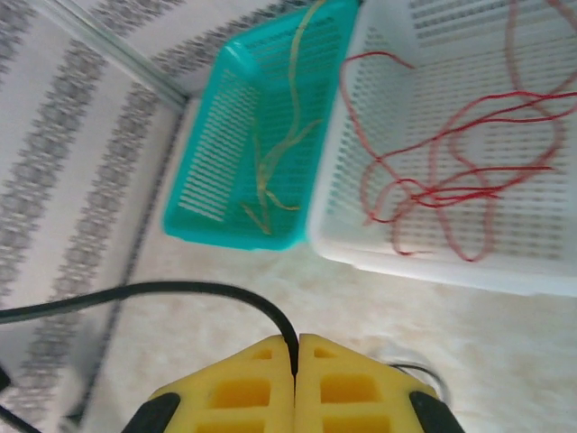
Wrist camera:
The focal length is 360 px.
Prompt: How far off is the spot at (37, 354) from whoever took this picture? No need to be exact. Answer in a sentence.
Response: Its depth is about 65 cm.

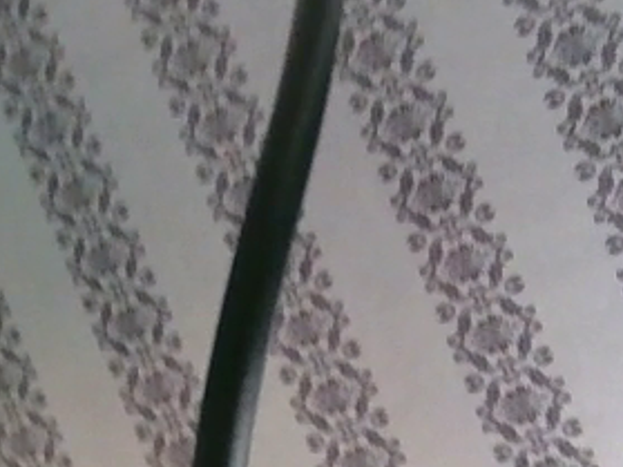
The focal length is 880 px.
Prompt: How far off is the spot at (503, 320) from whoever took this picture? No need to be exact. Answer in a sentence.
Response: Its depth is about 70 cm.

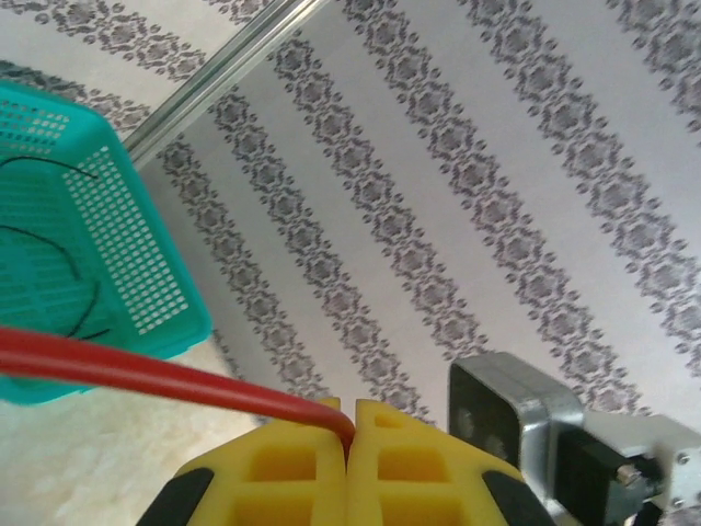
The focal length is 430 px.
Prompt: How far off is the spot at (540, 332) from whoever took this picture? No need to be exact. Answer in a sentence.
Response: Its depth is about 60 cm.

